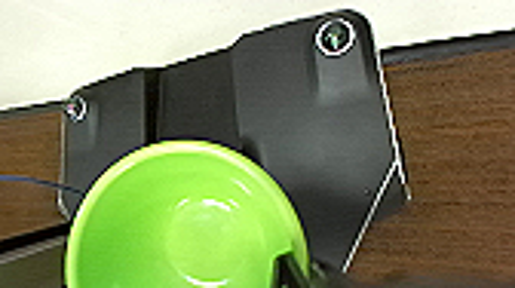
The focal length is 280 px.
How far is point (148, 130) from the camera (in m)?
0.54
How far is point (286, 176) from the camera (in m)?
0.42
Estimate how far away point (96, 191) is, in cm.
15.9
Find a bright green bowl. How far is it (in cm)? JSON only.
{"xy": [185, 222], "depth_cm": 17.7}
